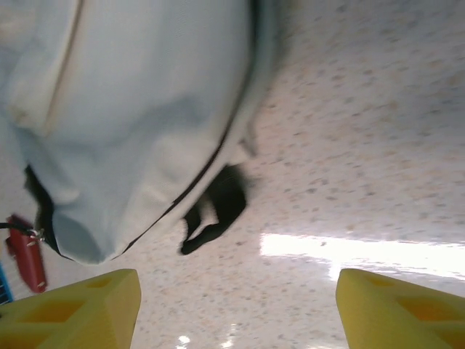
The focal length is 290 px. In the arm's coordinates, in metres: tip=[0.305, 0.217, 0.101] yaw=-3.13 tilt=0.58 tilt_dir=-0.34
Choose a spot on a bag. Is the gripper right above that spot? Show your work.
Bag: at (133, 97)
Going straight down, the gripper lands at: (317, 200)
Offset right in the image ≈ -0.128 m
Offset up in the image ≈ 0.060 m
Image right, in the arm's axes = (cos(yaw), sin(yaw)) = (cos(-3.13), sin(-3.13)) = (-1.000, -0.012)
Image up, in the arm's axes = (-sin(yaw), cos(yaw)) = (0.012, -1.000)
Move = offset right × image right + offset up × image up = -0.128 × (-1.000, -0.012) + 0.060 × (0.012, -1.000) = (0.129, -0.058) m
Goal = tip + move = (0.305, 0.217) + (0.129, -0.058) = (0.434, 0.159) m
Distance to move = √(0.129² + (-0.058)²) = 0.141 m
Lined up (within 0.02 m)? 0.141 ≥ 0.02, so no
